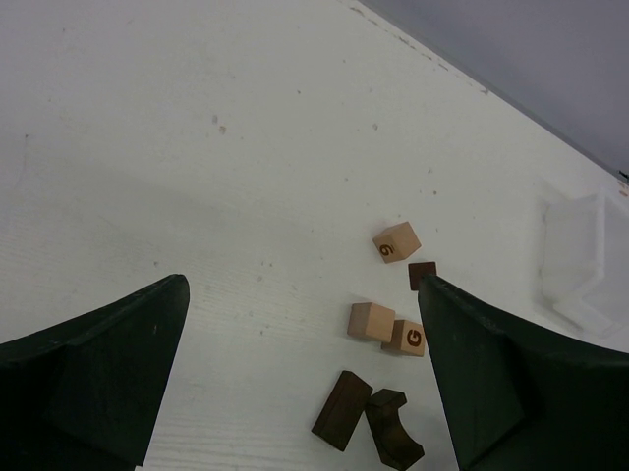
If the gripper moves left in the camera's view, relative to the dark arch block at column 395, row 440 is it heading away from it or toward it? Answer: away from it
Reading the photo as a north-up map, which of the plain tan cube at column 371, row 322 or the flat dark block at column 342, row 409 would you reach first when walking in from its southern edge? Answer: the flat dark block
